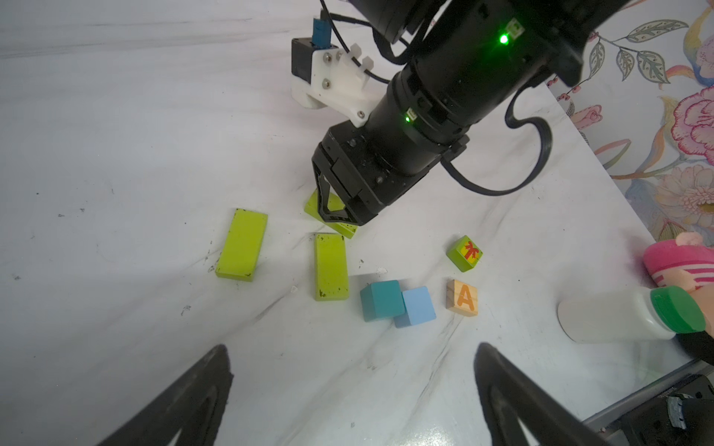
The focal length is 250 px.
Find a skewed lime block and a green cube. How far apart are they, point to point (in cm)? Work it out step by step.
Skewed lime block: pixel (312, 206), depth ≈ 26.8 cm
Green cube: pixel (464, 253), depth ≈ 29.7 cm
Difference across the image ≈ 18.2 cm
Depth difference = 29.7 − 26.8 = 2.9 cm
Total distance = √(difference across the image² + depth difference²) = √(18.2² + 2.9²) = 18.4 cm
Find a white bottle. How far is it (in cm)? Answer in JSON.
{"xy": [610, 320], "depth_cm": 27.4}
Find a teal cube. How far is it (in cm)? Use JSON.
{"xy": [380, 299], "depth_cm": 22.9}
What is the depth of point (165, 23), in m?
0.337
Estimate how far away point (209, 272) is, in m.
0.224
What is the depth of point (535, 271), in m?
0.346
